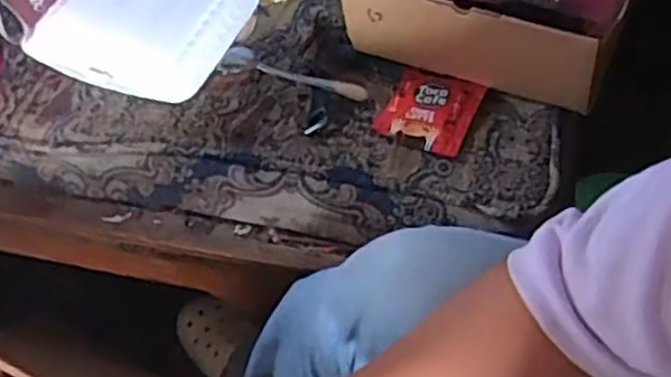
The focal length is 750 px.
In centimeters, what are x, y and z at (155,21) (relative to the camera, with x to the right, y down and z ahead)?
(-17.4, -16.2, 73.2)

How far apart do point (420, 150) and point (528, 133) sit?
104mm

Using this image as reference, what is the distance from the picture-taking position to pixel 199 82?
0.72 metres

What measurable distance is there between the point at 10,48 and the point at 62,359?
35.8 cm

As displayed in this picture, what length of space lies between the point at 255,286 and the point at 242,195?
4.90 inches

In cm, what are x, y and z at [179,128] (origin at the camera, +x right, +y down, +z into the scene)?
(-15.2, -6.0, 74.8)

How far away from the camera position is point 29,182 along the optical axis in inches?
30.80

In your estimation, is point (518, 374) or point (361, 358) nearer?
point (518, 374)

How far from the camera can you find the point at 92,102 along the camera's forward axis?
2.536ft

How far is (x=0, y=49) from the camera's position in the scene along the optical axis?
807 mm

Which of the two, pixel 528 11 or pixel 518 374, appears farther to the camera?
pixel 528 11

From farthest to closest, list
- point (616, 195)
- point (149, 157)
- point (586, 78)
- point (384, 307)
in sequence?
point (149, 157)
point (586, 78)
point (384, 307)
point (616, 195)

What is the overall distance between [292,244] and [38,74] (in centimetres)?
33.3

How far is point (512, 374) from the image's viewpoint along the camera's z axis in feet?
1.39

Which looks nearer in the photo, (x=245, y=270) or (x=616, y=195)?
(x=616, y=195)

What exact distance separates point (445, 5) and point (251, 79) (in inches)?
8.61

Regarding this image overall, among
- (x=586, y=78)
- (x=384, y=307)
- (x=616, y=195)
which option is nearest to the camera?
(x=616, y=195)

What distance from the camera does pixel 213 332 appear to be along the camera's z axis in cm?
94.6

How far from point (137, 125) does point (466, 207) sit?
336 millimetres

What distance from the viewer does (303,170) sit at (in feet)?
2.29

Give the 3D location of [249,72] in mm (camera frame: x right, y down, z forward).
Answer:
(-88, -120, 770)

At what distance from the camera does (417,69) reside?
76.1 centimetres

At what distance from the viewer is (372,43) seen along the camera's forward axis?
0.75 m
